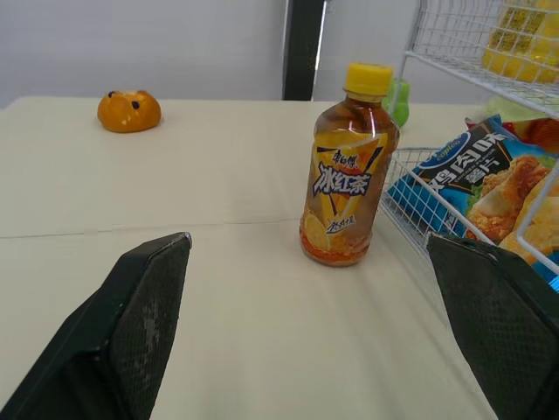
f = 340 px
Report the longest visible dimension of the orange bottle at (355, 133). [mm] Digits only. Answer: 153
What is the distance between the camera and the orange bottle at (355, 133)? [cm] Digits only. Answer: 22.9
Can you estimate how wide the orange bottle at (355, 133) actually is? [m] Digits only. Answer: 0.055
